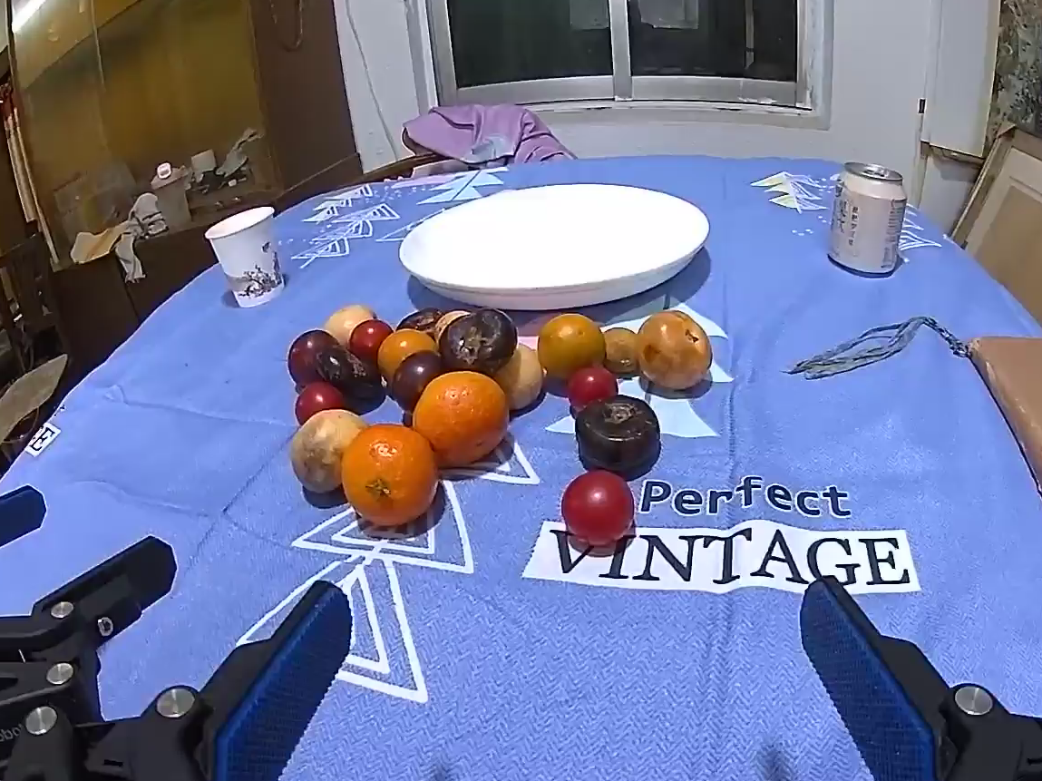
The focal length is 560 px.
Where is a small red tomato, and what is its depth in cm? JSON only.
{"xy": [598, 510], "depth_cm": 22.4}
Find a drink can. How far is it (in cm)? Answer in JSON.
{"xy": [871, 202], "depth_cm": 38.6}
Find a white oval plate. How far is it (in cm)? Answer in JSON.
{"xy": [548, 248], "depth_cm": 47.7}
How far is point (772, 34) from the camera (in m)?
1.240
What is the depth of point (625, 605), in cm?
20.6
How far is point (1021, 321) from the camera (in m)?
0.347
